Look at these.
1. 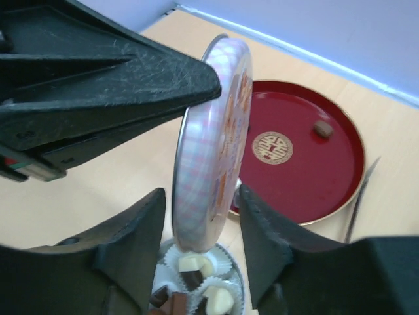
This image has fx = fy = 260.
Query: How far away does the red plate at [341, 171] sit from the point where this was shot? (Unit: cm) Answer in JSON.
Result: {"answer_cm": 43.2}
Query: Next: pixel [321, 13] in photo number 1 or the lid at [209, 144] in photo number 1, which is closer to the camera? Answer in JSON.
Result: {"answer": "lid at [209, 144] in photo number 1"}
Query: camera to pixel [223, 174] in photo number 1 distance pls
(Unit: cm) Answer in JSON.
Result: {"answer_cm": 14.4}
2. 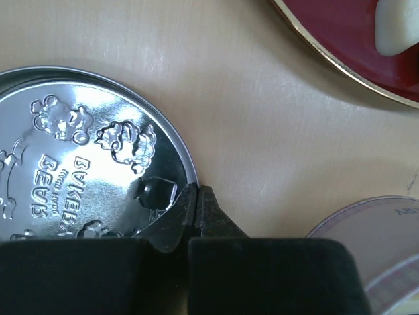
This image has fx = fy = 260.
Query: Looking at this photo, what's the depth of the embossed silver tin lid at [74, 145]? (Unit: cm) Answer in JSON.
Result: {"answer_cm": 13.6}
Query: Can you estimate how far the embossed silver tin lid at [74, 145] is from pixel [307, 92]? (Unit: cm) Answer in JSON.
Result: {"answer_cm": 12.8}
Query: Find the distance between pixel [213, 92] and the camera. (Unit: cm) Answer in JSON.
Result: {"answer_cm": 14.1}
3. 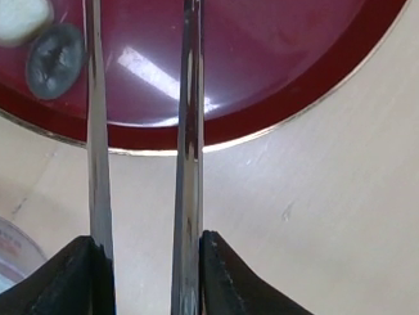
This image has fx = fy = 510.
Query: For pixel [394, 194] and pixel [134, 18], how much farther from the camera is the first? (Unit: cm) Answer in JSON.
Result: {"answer_cm": 8.3}
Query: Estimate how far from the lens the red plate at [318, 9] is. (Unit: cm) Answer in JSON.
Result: {"answer_cm": 29.1}
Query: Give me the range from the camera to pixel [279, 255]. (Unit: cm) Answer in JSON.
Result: {"answer_cm": 32.1}
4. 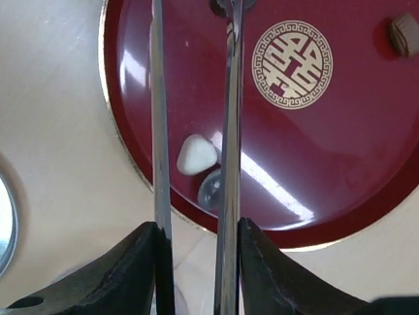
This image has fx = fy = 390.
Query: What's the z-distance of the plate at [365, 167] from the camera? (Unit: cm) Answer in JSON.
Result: {"answer_cm": 34.1}
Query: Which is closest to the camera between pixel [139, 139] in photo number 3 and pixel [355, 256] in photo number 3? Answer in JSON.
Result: {"answer": "pixel [139, 139] in photo number 3"}
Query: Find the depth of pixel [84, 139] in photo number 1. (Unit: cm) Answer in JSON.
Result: {"answer_cm": 10.7}
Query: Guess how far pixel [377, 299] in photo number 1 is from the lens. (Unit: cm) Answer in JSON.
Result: {"answer_cm": 3.2}
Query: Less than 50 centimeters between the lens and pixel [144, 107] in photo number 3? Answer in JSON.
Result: {"answer": true}
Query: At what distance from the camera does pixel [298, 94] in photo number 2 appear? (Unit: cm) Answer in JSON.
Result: {"answer_cm": 14.5}
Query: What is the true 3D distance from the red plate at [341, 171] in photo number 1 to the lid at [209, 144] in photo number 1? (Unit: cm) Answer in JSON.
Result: {"answer_cm": 38.6}
